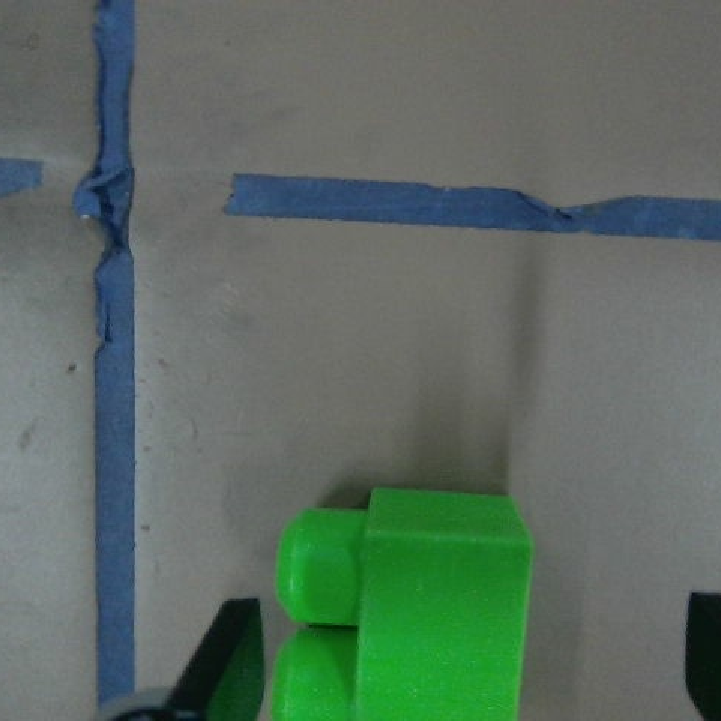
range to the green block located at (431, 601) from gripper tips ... 1.1 centimetres
